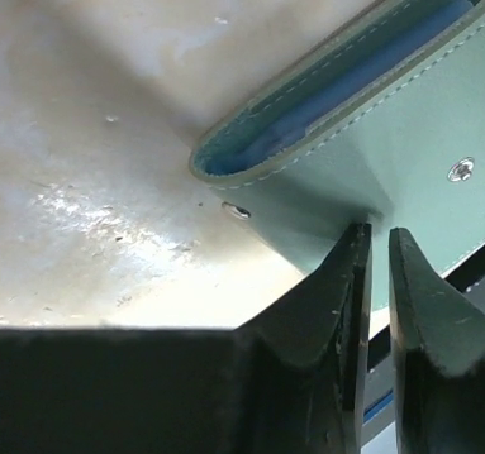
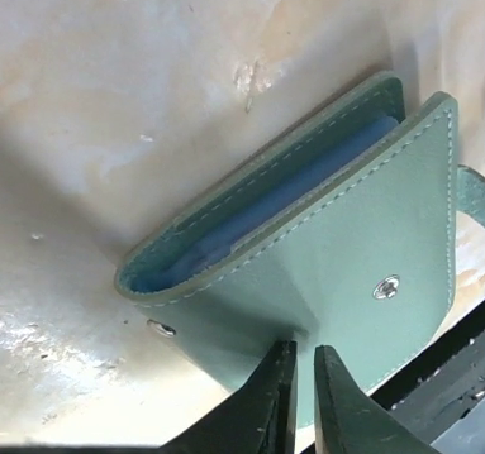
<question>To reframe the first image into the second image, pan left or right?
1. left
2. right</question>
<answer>2</answer>
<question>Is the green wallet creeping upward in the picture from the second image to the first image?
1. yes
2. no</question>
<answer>1</answer>
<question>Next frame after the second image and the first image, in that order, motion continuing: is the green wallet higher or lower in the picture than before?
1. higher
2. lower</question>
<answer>1</answer>
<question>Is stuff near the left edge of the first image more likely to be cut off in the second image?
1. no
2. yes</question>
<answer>2</answer>
